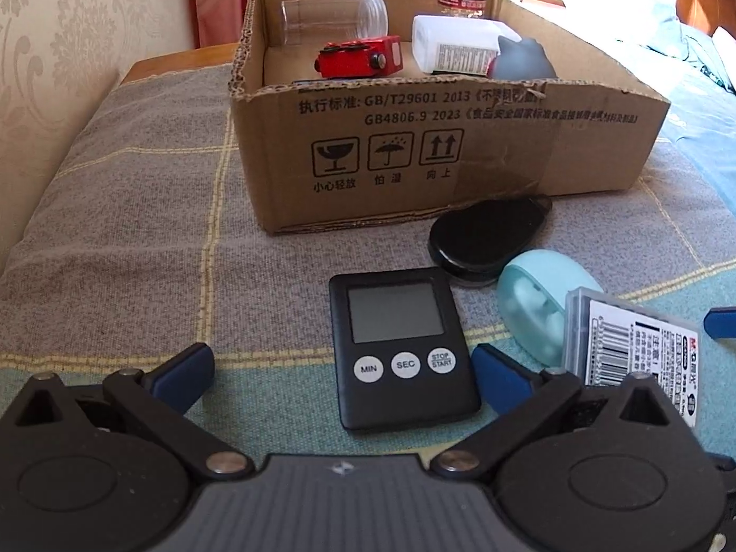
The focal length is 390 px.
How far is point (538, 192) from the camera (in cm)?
20.3
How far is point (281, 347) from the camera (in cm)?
15.6
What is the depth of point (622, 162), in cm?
19.6
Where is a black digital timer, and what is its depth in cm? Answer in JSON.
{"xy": [403, 369], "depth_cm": 14.1}
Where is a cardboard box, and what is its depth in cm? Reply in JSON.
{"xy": [409, 143], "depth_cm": 16.4}
